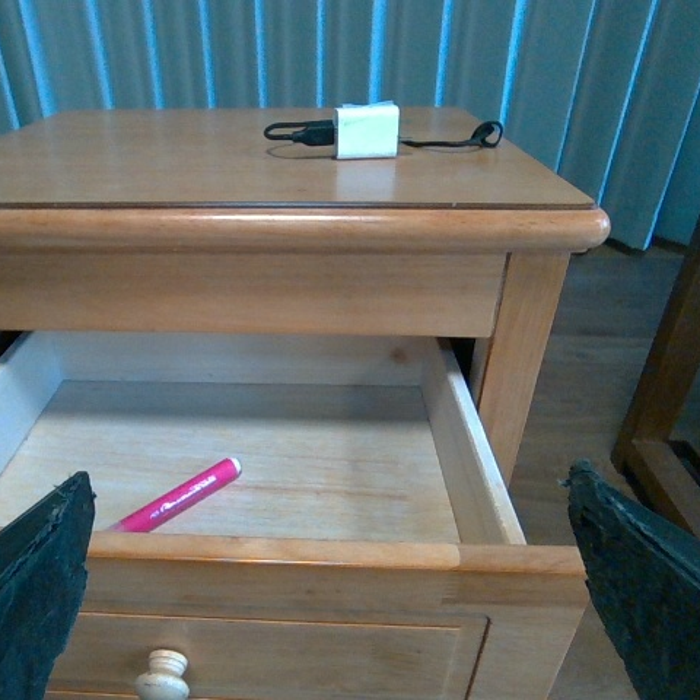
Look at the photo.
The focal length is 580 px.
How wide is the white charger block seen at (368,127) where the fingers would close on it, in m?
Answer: 0.048m, roughly.
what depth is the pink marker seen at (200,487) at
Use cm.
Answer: Approximately 41.6cm.
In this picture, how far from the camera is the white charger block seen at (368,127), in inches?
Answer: Around 17.3in.
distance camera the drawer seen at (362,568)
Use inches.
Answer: Roughly 9.4in from the viewpoint.
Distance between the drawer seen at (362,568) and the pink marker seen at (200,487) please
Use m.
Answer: 0.199m or so.
